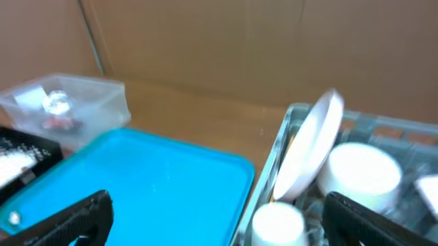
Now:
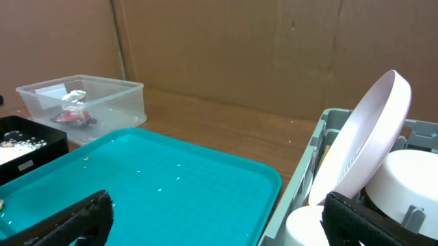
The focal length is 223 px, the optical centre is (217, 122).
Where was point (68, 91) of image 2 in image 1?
[47, 93]
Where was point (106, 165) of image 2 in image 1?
[102, 169]
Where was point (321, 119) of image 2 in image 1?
[285, 119]
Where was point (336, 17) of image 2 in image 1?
[299, 17]
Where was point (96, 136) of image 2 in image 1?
[86, 140]
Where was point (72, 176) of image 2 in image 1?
[73, 183]
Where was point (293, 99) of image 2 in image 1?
[265, 89]
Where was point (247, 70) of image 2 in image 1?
[222, 63]
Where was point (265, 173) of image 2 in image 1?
[241, 165]
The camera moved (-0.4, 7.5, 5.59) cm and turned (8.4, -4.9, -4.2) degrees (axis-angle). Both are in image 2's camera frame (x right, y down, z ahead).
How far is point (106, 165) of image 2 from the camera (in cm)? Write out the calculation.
In image 1: (102, 169)
Lens distortion: small
Corrected for the turn = (102, 169) rotated by (-8.4, 4.9, 4.2) degrees = (117, 194)
Parallax in y = 194 - 165 = 29 px
Pixels from centre = 194 - 122 = 72 px
Depth = (focal length · move down - pixels from centre · move ahead) / parallax = (223 · 7.5 - 72 · 5.59) / 29 = (1672.5 - 402.48) / 29 = 1270.02 / 29 = 43.8 cm
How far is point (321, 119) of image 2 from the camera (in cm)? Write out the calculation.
In image 1: (285, 119)
Lens distortion: small
Corrected for the turn = (285, 119) rotated by (-8.4, 4.9, 4.2) degrees = (306, 158)
Parallax in y = 158 - 119 = 39 px
Pixels from centre = 158 - 122 = 36 px
Depth = (focal length · move down - pixels from centre · move ahead) / parallax = (223 · 7.5 - 36 · 5.59) / 39 = (1672.5 - 201.24) / 39 = 1471.26 / 39 = 37.7 cm
